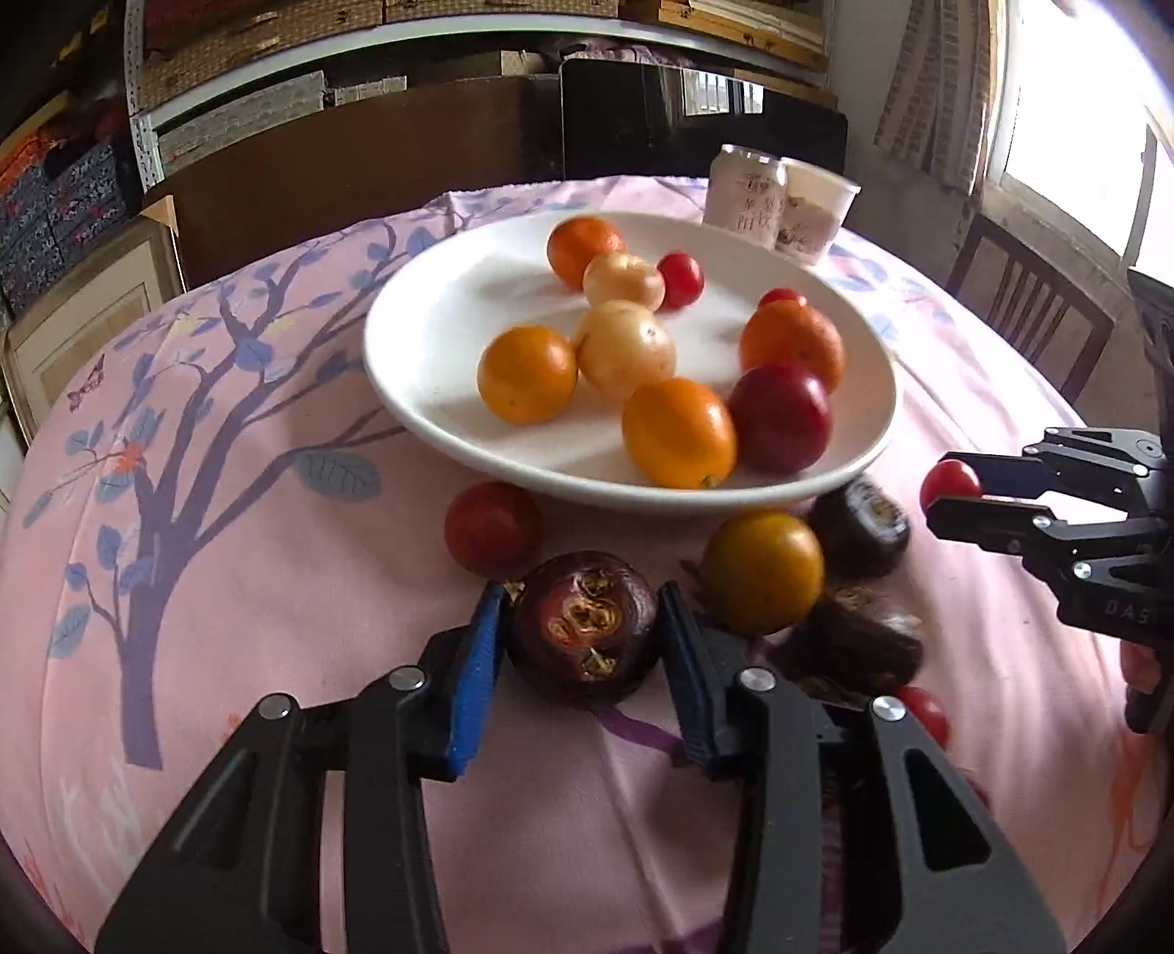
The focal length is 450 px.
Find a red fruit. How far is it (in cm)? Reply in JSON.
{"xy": [494, 525], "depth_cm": 12.5}
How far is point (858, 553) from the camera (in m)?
0.132
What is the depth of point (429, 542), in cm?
14.6
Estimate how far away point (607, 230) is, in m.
0.228
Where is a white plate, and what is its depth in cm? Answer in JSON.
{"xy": [441, 309], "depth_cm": 21.6}
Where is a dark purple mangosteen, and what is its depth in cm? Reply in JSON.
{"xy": [584, 624], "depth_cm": 10.5}
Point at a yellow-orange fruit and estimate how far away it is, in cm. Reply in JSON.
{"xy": [764, 562], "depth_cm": 11.2}
